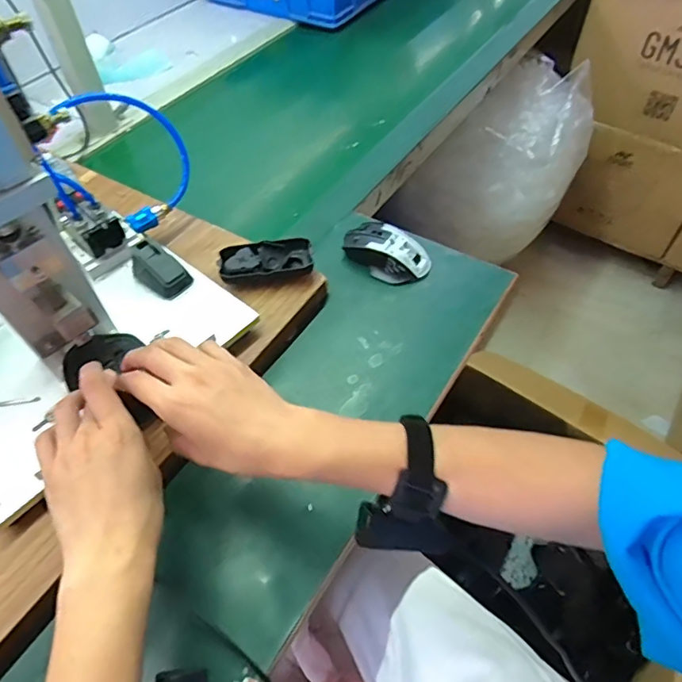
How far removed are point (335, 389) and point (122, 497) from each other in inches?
10.22

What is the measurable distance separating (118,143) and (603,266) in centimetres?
150.5

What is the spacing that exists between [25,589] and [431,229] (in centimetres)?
106.9

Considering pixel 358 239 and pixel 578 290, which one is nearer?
pixel 358 239

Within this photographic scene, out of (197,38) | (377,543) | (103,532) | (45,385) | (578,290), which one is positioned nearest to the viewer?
(103,532)

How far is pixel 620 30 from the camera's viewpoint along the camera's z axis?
48.31 inches

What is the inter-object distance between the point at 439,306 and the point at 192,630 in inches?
16.92

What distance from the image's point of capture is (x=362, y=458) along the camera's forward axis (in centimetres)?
37.2

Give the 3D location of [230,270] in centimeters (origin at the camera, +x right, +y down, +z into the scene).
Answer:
(-12.7, -8.1, 59.4)

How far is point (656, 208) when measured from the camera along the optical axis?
152.3 centimetres

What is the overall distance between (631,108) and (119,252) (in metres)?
1.40

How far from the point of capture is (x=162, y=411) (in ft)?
1.25

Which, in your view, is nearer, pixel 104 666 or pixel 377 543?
pixel 104 666

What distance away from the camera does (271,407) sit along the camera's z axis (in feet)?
1.29

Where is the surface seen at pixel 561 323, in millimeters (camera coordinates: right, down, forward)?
(711, -55, 1670)

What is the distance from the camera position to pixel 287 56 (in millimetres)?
1133

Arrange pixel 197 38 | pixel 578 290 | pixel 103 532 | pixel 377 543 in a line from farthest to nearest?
1. pixel 578 290
2. pixel 197 38
3. pixel 377 543
4. pixel 103 532

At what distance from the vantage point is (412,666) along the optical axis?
20.34 inches

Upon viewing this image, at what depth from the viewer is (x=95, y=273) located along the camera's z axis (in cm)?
58.6

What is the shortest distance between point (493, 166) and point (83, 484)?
105.0 centimetres

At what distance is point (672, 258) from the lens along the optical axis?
1624 mm

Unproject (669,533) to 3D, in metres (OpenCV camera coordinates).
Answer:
(0.196, 0.115, 0.308)

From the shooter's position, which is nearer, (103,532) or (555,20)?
(103,532)
